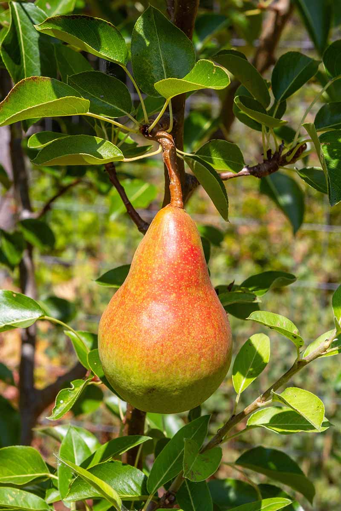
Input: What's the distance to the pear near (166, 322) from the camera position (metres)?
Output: Roughly 0.449 m.
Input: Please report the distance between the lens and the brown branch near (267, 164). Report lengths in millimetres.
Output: Looks like 553 mm.
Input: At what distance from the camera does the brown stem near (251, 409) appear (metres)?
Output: Its depth is about 0.512 m.
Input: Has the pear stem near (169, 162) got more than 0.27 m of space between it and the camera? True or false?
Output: True
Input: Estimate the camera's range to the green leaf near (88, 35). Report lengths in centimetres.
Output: Maybe 48.9 cm.
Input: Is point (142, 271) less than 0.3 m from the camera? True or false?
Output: False
